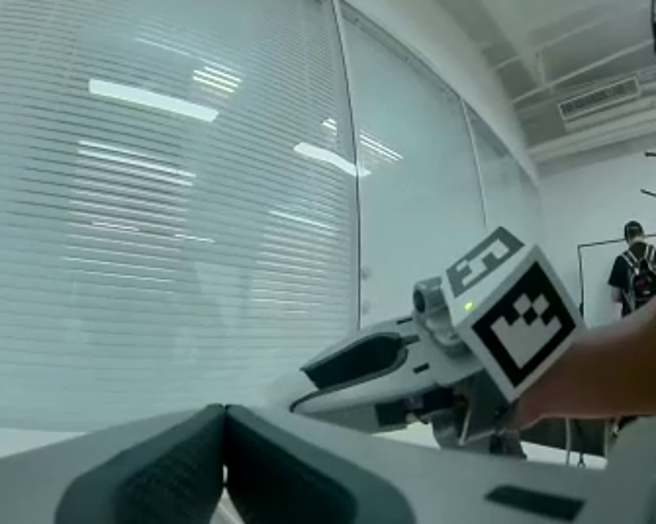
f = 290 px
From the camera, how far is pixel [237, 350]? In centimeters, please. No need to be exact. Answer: 59 cm
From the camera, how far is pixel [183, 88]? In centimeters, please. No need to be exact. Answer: 56 cm
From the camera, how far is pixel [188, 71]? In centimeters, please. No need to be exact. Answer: 57 cm
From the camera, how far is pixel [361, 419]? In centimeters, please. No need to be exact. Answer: 20 cm
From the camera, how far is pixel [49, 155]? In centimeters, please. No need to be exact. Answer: 36 cm
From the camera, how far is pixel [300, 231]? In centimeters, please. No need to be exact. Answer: 73 cm
